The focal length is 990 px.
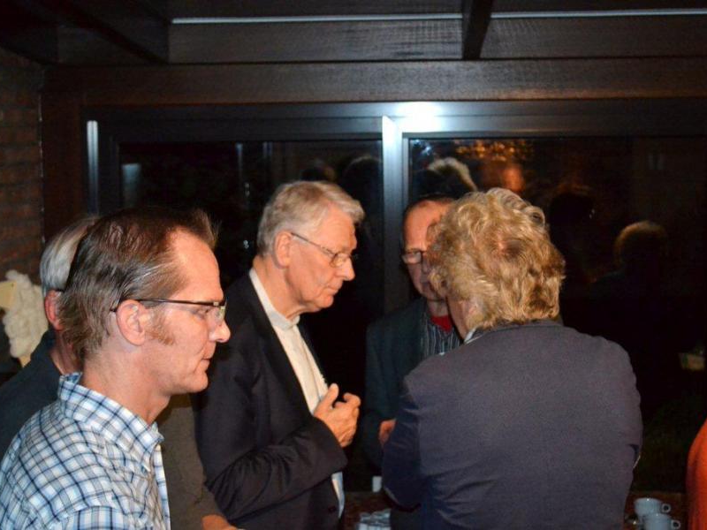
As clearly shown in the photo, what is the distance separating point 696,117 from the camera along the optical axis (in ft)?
13.1

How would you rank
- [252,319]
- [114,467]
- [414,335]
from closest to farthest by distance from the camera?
1. [114,467]
2. [252,319]
3. [414,335]

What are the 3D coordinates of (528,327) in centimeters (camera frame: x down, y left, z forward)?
(12, -35, 196)

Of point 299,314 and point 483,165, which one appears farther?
point 483,165

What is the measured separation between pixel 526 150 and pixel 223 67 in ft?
4.26

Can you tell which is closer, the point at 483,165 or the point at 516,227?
the point at 516,227

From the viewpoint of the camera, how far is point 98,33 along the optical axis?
122 inches

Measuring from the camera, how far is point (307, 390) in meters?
2.56

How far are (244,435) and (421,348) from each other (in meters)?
0.87

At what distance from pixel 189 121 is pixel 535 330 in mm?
2486

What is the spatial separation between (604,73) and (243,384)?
2332mm

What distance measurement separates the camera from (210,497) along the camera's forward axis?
6.85 ft

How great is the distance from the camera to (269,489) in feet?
7.45

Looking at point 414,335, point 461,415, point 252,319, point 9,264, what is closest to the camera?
point 461,415

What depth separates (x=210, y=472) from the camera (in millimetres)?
2218

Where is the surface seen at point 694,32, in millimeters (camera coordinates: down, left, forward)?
(-912, -1335, 3879)

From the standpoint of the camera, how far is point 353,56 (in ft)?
13.0

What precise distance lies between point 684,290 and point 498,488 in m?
2.60

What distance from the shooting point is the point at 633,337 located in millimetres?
4262

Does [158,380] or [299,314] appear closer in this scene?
[158,380]

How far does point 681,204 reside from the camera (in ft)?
13.6

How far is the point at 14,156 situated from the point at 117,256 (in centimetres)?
250

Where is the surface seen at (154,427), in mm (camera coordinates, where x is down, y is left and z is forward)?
(249, 305, 1509)
